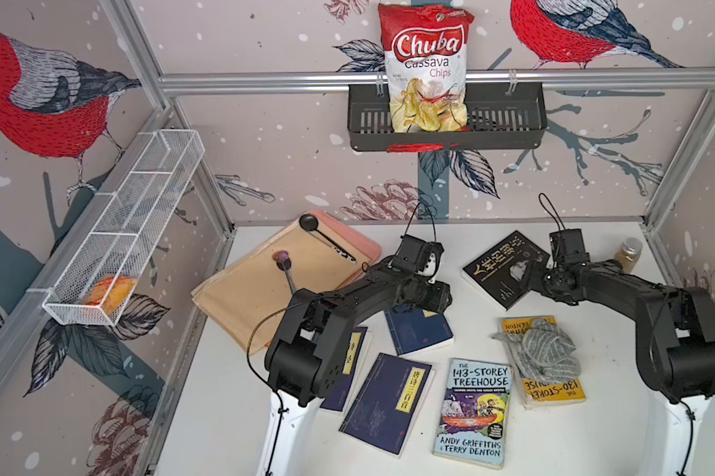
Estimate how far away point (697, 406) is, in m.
0.585
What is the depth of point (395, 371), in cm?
94.3
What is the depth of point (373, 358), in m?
0.970
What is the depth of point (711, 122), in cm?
99.9
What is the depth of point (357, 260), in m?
1.146
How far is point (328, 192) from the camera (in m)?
1.224
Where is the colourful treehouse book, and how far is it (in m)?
(475, 395), 0.889 m
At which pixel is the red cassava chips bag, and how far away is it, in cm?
(426, 68), 83.3 cm
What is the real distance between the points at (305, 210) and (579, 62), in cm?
77.2
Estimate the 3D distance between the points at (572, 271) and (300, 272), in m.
0.652
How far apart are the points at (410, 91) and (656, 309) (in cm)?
58.7
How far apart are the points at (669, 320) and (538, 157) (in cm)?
68.1
